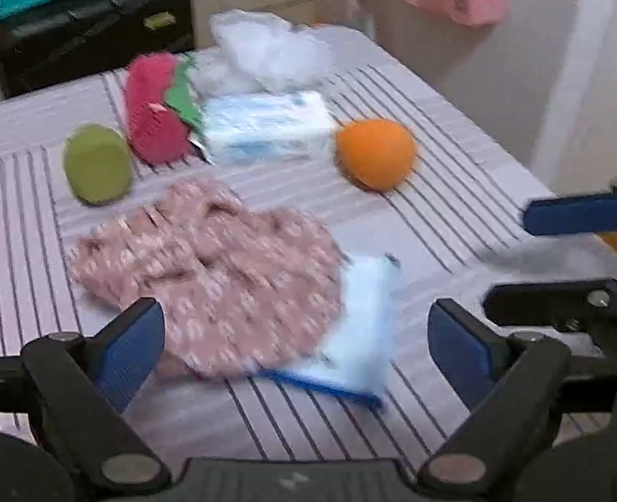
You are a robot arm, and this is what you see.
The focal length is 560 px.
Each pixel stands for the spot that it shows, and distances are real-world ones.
Operator: Give me the direct distance from the spot at pixel (366, 320) to the spot at pixel (534, 130). Round it. Say it as you would aloud.
Robot: eighty centimetres
Operator: Give me the direct distance from the spot at pixel (27, 1) to the spot at pixel (587, 246). Round it. Say it as you would aloud.
Robot: eighty-four centimetres
Operator: Give me the direct distance from the spot at pixel (103, 33) to the spot at pixel (206, 147). Round it. Say it as you would aloud.
Robot: sixty-one centimetres
Operator: Compute the depth of the spot at pixel (587, 246) in camera coordinates. Round it. Say it as you would aloud.
Robot: thirty centimetres
Operator: Depth difference? the spot at pixel (103, 33) vs. the spot at pixel (206, 147). Round it. Say it as you would aloud.
Robot: forty-seven centimetres
Operator: What is the distance between the camera and the spot at pixel (27, 1)? Round it. Say it as you would aloud.
Robot: seventy-three centimetres
